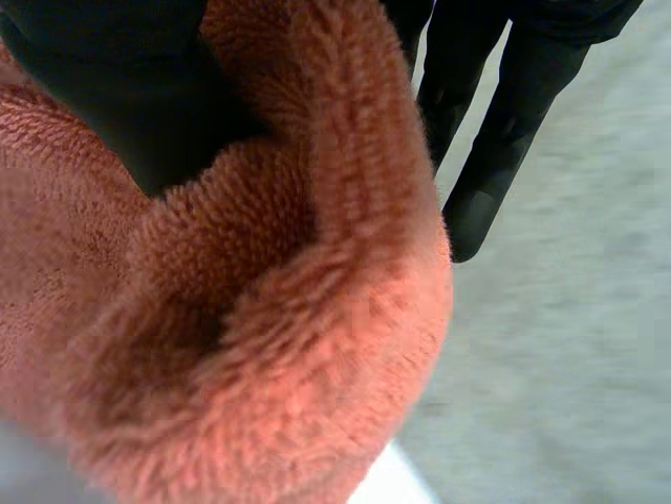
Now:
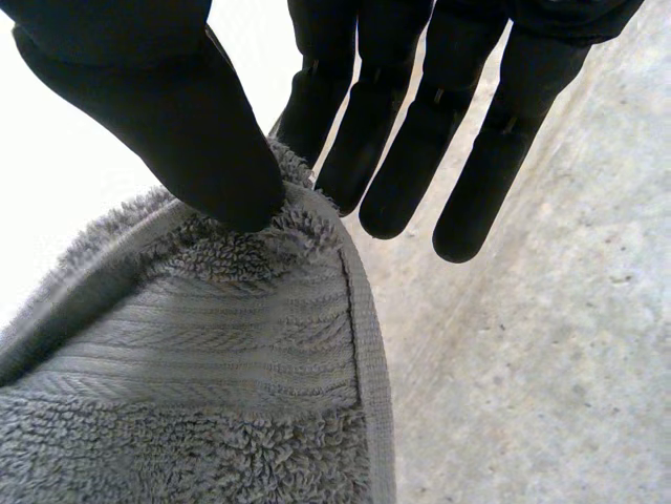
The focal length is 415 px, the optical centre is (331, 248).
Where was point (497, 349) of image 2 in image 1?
[558, 178]
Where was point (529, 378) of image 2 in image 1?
[585, 215]
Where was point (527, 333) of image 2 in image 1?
[600, 168]
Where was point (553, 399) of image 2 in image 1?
[603, 241]
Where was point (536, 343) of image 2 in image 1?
[606, 181]
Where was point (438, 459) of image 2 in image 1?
[451, 276]
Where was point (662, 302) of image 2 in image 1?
out of view
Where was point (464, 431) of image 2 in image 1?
[491, 254]
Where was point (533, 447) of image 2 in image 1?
[562, 284]
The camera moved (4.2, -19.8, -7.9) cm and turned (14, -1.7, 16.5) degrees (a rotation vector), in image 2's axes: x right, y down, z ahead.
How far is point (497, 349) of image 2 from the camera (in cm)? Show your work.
Same point in image 1: (558, 178)
Lens distortion: small
With the camera's turn undone = (558, 178) rotated by (-14, 1.7, -16.5) degrees = (552, 216)
Shift in y = 216 − 349 = -133 px
Pixels from centre = 216 − 248 = -32 px
Depth = (focal length × move down − pixels from centre × move ahead) / shift = (415 × (-19.8) − (-32) × (-7.9)) / (-133) = (-8217 − 252.8) / (-133) = -8469.8 / (-133) = 63.7 cm
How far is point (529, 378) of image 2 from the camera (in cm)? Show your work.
Same point in image 1: (585, 215)
Lens distortion: small
With the camera's turn undone = (585, 215) rotated by (-14, 1.7, -16.5) degrees = (594, 242)
Shift in y = 242 − 378 = -136 px
Pixels from centre = 242 − 248 = -6 px
Depth = (focal length × move down − pixels from centre × move ahead) / shift = (415 × (-19.8) − (-6) × (-7.9)) / (-136) = (-8217 − 47.4) / (-136) = -8264.4 / (-136) = 60.8 cm
